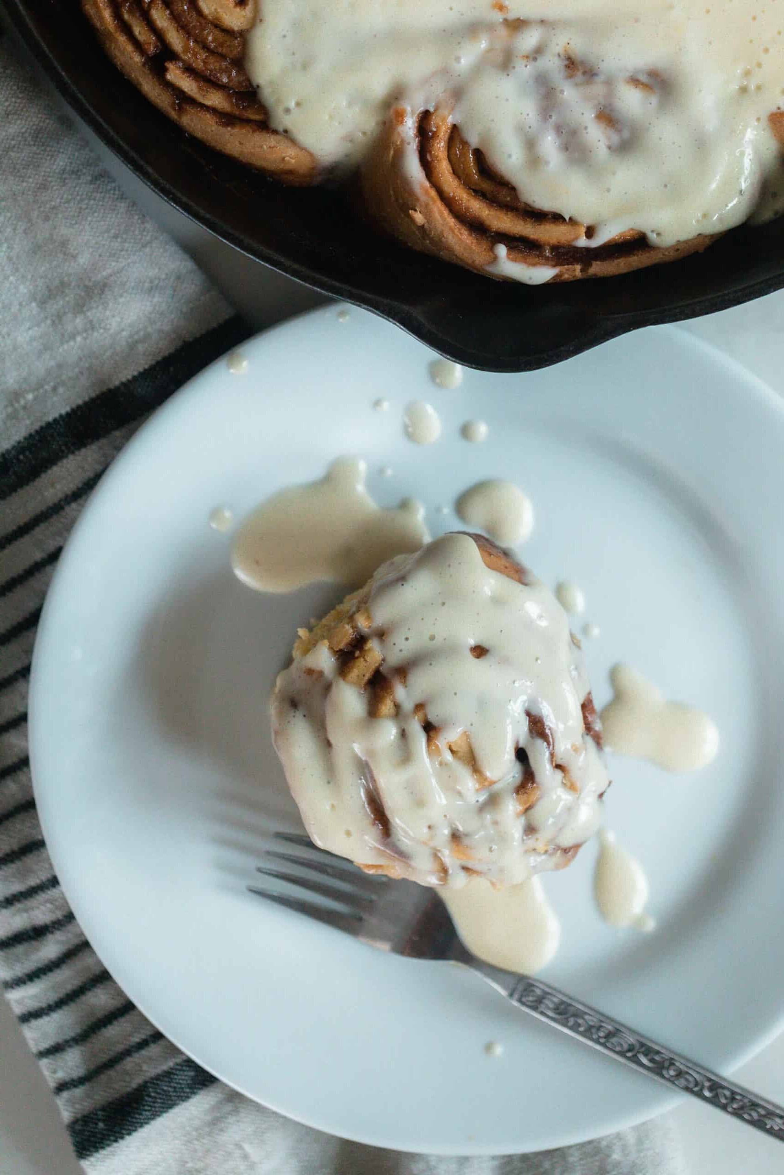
In camera coordinates, the cinnamon roll near (444, 720) has a depth of 15.3 inches.
The spot at pixel (553, 942) appears at a camera distance of 17.1 inches.
The distance from the camera to the fork tine near (320, 887) is 17.0 inches.
In the real scene, the fork tine near (320, 887) and the cinnamon roll near (444, 720) are separated by 2.9 inches, point to point.
